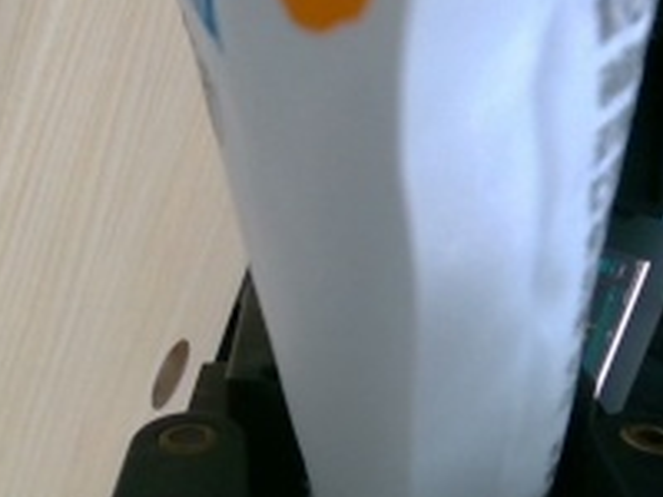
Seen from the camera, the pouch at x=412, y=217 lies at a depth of five centimetres.
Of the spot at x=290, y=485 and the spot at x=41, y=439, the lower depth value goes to the spot at x=290, y=485.
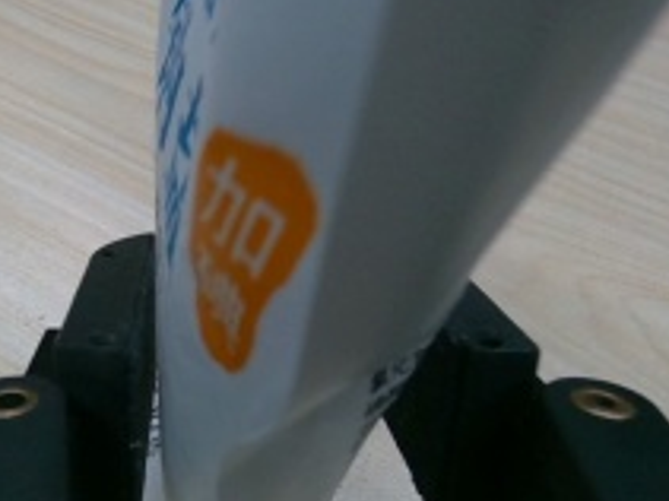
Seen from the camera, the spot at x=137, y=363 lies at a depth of seven centimetres.
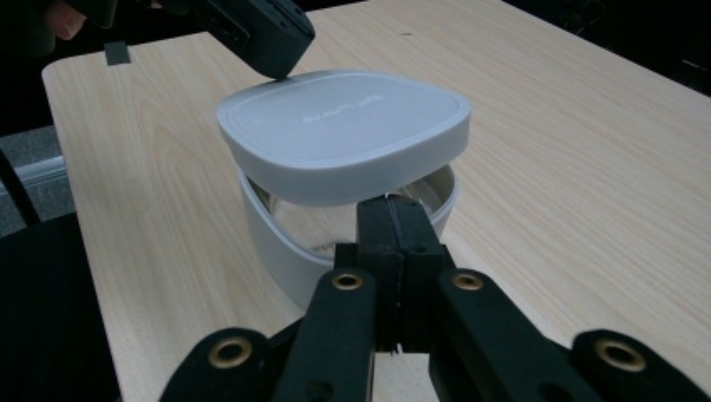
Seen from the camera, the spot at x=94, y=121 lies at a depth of thirty centimetres.
